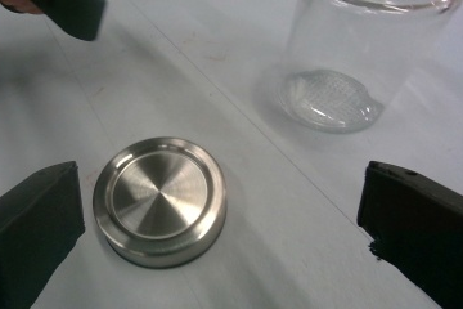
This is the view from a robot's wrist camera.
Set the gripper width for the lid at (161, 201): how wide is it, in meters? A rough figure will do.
0.07
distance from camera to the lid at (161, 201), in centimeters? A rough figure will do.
15
